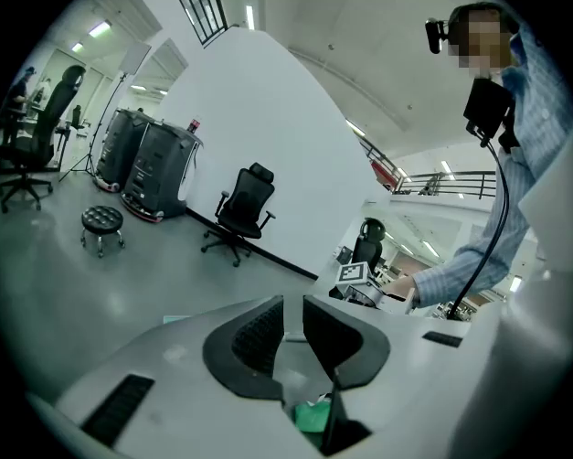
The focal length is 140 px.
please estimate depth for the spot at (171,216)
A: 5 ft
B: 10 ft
A: 5 ft

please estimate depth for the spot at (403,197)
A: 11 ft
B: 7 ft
A: 11 ft

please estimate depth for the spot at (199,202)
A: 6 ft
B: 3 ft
A: 6 ft

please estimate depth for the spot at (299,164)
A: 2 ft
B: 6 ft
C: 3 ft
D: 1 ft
B: 6 ft

